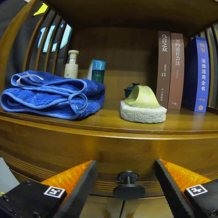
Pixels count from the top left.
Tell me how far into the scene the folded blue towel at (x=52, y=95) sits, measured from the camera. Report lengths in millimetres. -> It's 179 millimetres away.
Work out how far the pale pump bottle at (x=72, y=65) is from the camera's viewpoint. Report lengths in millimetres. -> It's roughly 372 millimetres from the lens.
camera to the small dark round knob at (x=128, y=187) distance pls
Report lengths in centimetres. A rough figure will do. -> Its depth is about 10 centimetres.
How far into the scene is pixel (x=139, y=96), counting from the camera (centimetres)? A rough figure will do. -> Depth: 19 centimetres.
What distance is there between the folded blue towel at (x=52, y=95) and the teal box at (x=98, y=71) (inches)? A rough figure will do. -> Close to 9 inches.
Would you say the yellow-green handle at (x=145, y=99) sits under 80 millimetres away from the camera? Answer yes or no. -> No.
